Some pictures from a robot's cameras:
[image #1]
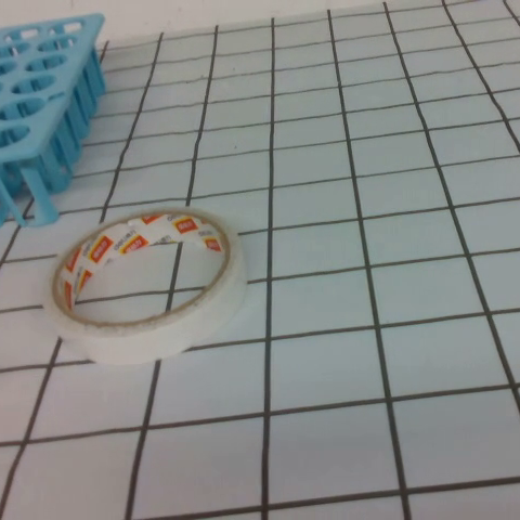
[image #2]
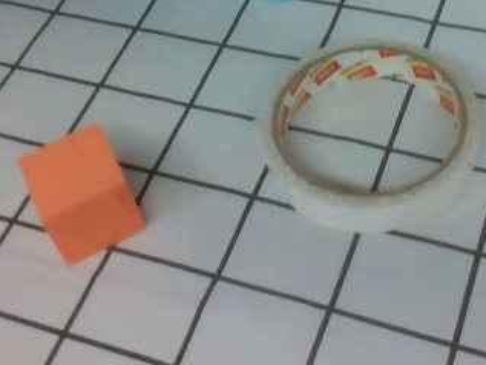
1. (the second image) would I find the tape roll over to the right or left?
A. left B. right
B
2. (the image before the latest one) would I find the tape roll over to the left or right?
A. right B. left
B
